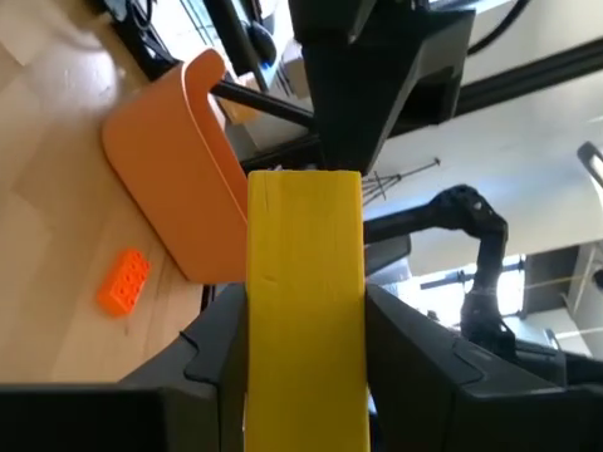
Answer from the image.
Fingertips to the yellow block located at [304, 313]: how far? Give it in mm. A rough figure will do. Don't use digits. Thirteen millimetres
